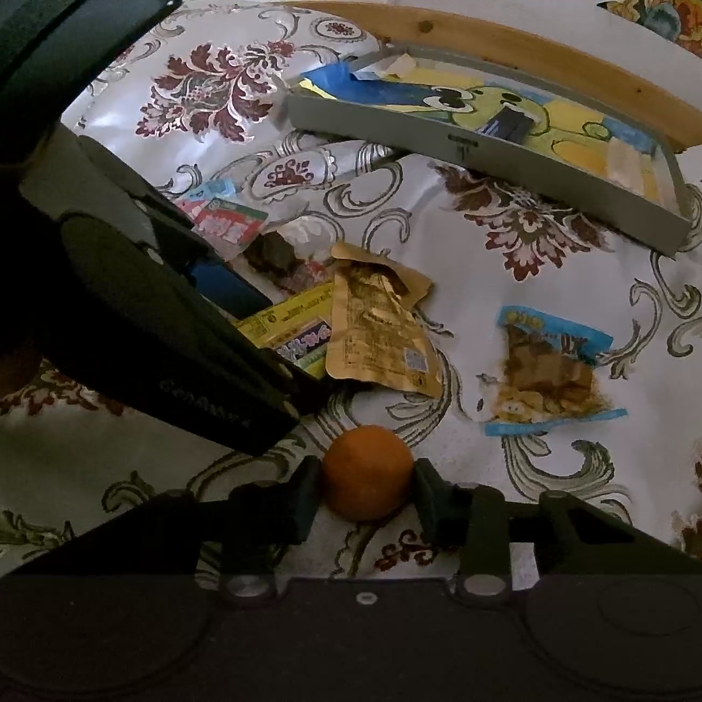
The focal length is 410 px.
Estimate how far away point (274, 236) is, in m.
0.251
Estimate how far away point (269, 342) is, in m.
0.191
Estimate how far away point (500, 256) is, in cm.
24.2
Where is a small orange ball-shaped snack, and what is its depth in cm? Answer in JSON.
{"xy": [366, 464], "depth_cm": 13.2}
